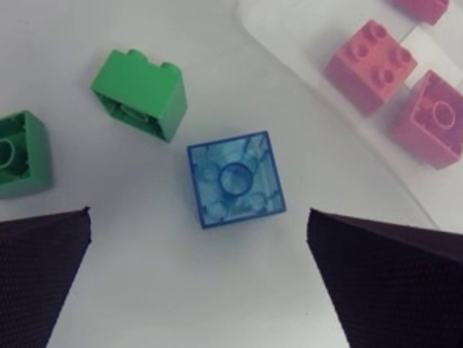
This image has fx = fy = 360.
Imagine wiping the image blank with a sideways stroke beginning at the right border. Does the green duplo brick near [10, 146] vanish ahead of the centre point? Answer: No.
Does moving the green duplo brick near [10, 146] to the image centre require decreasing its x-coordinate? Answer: No.
